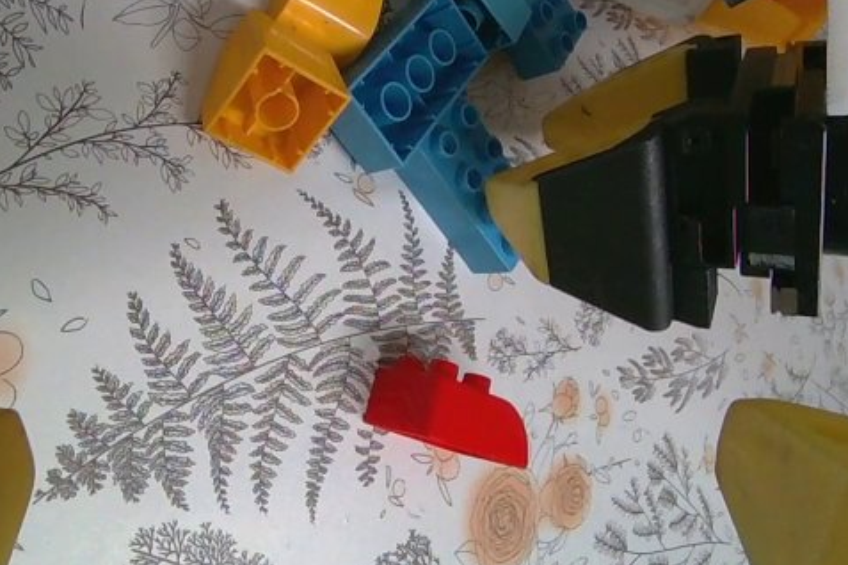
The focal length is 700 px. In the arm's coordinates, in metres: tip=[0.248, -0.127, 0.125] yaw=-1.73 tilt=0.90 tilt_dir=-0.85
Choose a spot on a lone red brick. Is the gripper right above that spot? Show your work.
Lone red brick: pixel (447, 411)
Spot straight below the gripper: (104, 384)
Gap right in the image ≈ 0.094 m
Gap up in the image ≈ -0.012 m
Image right, in the arm's axes = (cos(yaw), sin(yaw)) = (cos(-1.73), sin(-1.73)) = (-0.159, -0.987)
Image up, in the arm's axes = (-sin(yaw), cos(yaw)) = (0.987, -0.159)
Move = gap right × image right + gap up × image up = 0.094 × (-0.159, -0.987) + (-0.012) × (0.987, -0.159) = (-0.027, -0.091) m
Goal = tip + move = (0.248, -0.127) + (-0.027, -0.091) = (0.221, -0.218) m
Length of the move = √((-0.027)² + (-0.091)²) = 0.095 m
Lined up (within 0.02 m)? 0.095 ≥ 0.02, so no
